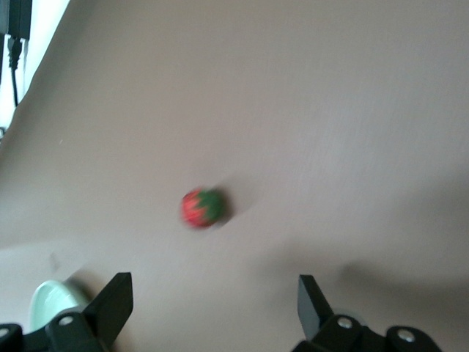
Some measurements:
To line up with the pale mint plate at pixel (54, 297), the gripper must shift left.
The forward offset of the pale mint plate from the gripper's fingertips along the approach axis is 26.3 cm.
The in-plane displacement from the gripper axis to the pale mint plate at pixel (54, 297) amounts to 27.2 cm to the left and 16.0 cm down.
